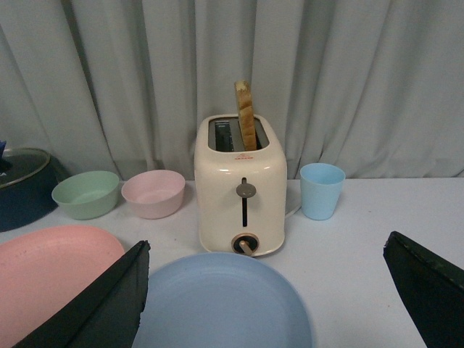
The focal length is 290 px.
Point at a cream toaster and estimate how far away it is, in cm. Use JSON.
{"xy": [241, 184], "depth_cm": 35.4}
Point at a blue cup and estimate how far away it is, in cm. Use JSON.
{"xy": [322, 206], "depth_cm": 49.3}
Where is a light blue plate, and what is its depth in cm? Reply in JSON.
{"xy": [222, 300], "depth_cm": 37.1}
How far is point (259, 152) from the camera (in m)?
0.39
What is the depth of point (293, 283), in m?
0.40
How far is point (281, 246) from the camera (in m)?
0.46
